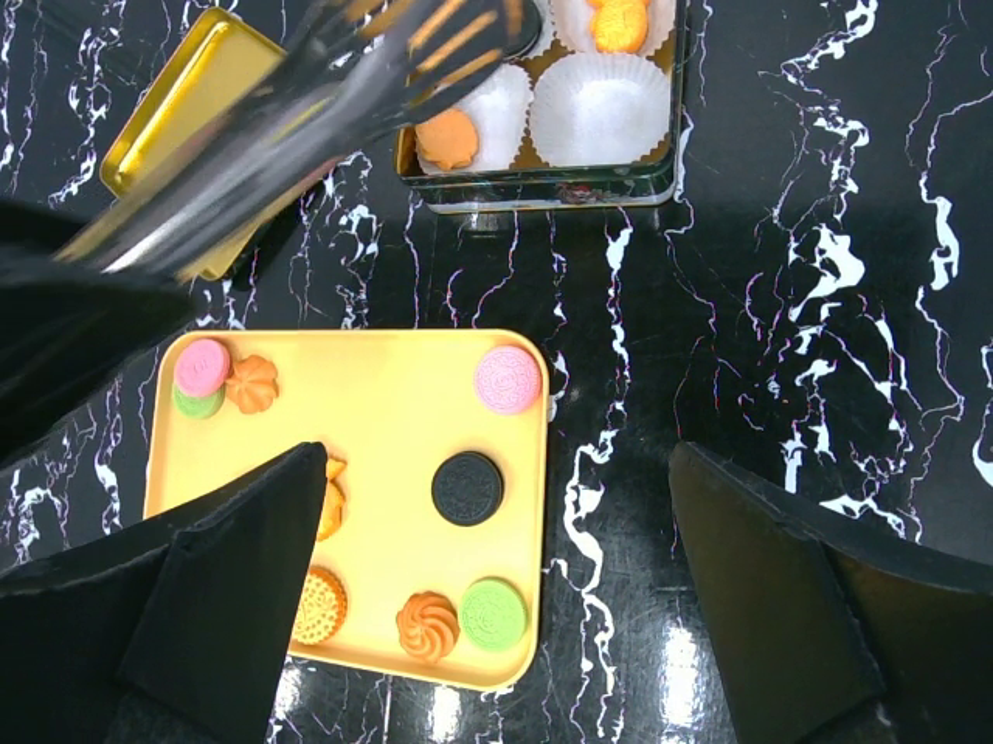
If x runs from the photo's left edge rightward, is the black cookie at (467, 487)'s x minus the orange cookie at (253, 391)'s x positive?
yes
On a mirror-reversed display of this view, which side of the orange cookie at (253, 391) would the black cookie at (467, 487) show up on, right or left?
left
